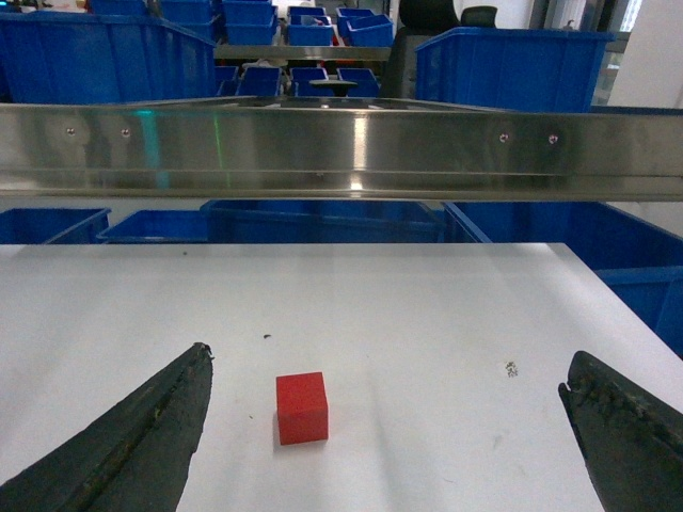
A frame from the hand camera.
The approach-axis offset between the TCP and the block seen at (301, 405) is 0.128 m.
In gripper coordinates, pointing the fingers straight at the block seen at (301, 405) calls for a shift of 0.044 m left and 0.158 m down.
